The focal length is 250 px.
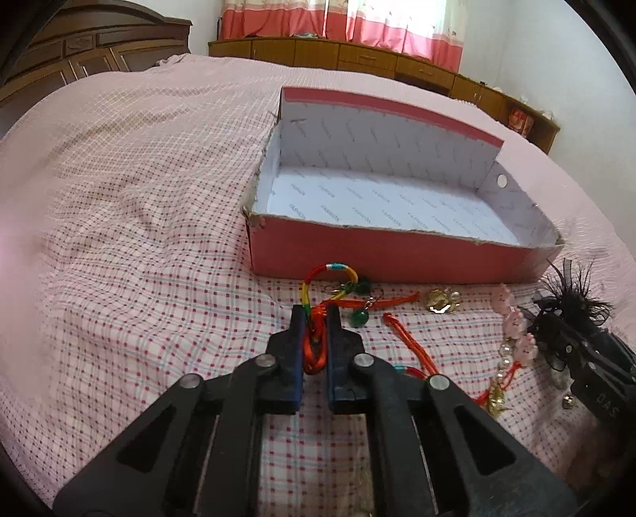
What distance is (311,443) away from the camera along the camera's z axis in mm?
81

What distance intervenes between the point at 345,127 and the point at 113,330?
25.9 centimetres

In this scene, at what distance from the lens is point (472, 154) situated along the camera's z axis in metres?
0.236

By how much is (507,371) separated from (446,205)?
0.181 meters

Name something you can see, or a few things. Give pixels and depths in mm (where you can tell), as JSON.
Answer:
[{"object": "gold charm", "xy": [439, 300], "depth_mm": 142}, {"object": "red cord bracelet", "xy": [314, 342]}, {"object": "pink bead string", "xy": [513, 322]}, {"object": "open red box", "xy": [398, 259], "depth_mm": 132}, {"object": "checked bedspread", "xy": [139, 239], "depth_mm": 152}, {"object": "green bead", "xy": [359, 318], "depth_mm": 129}]

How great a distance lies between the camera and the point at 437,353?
0.380 feet

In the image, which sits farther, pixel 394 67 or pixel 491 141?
pixel 394 67

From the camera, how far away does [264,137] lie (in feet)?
0.954

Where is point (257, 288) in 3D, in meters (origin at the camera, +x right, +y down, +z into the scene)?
(-0.032, 0.020, 0.136)

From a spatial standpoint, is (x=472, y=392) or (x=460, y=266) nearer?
(x=472, y=392)

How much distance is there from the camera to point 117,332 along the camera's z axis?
8.8 cm

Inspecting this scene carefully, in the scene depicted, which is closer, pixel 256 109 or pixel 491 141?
pixel 491 141

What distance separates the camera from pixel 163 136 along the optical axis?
0.270m

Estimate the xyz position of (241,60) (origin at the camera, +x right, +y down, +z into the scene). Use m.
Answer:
(-0.341, -0.922, 0.854)

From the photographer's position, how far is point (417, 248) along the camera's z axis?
12.6 centimetres

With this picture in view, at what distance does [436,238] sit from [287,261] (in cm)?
8.3

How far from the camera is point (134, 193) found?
181mm

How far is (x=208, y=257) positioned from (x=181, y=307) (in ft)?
0.124
